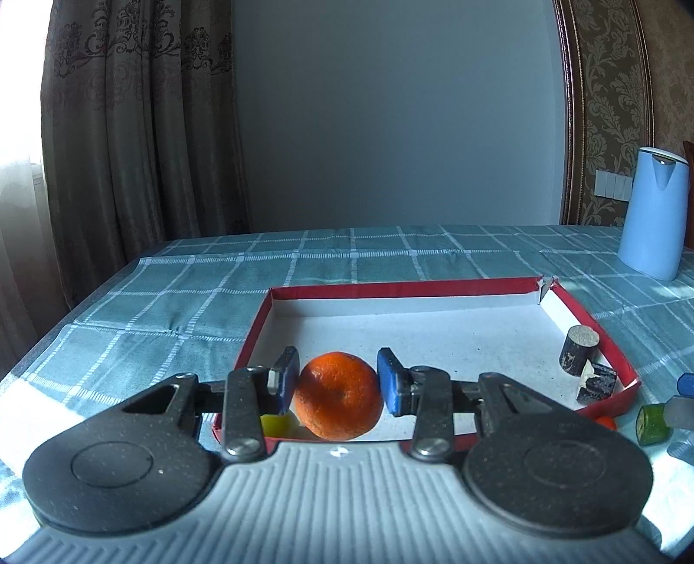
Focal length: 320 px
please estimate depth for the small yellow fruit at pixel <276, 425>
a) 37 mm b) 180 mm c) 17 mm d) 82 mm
b
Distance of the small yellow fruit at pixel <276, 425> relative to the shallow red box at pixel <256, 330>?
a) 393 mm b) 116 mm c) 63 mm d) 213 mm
b
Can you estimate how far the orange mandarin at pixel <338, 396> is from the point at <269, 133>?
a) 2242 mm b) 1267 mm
b
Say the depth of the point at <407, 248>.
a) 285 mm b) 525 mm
b
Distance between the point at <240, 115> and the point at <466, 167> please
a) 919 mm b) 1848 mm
a
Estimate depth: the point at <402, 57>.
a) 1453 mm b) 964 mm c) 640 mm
b
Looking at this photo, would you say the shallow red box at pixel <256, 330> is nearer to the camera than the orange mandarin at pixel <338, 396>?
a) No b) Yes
a
